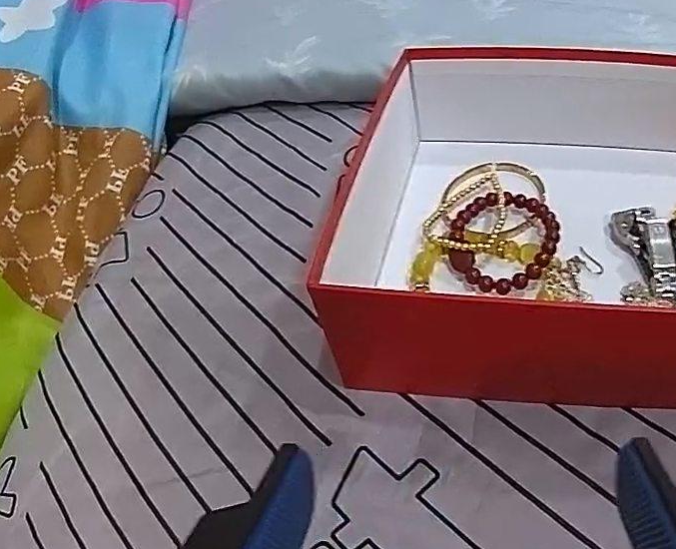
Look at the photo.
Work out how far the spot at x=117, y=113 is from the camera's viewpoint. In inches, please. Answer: 16.3 inches
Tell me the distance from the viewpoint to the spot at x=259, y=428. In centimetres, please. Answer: 25.4 centimetres
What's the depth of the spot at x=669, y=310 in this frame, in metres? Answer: 0.173 metres
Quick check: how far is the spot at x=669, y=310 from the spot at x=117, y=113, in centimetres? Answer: 38.0 centimetres
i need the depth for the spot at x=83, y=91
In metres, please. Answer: 0.421 metres
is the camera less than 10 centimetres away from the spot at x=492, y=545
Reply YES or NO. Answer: NO
